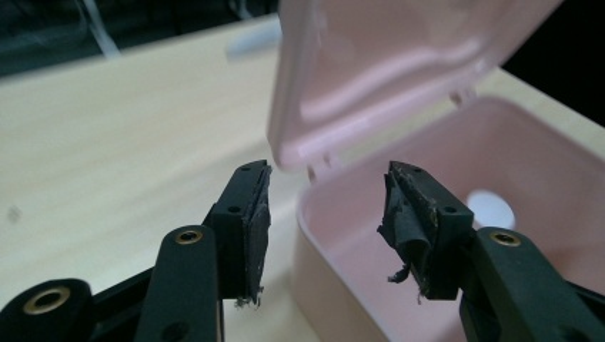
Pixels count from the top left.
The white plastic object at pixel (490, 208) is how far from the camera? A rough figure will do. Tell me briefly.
That's 27 cm.
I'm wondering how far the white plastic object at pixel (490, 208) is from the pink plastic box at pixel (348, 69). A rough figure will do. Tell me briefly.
The distance is about 19 cm.
